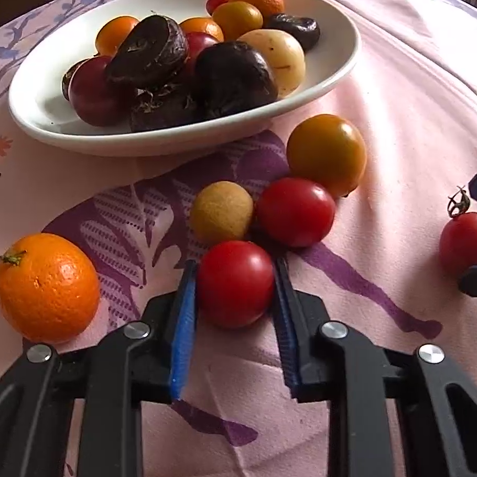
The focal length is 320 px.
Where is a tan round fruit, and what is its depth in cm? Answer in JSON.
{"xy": [221, 213], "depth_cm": 12.6}
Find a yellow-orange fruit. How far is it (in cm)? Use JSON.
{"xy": [326, 155], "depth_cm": 13.0}
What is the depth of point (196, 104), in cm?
15.0
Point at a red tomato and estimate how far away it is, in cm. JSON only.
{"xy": [236, 286], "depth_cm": 10.1}
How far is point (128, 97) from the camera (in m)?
0.162
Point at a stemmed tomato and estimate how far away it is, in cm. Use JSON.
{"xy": [468, 242], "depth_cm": 10.4}
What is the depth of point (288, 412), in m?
0.094
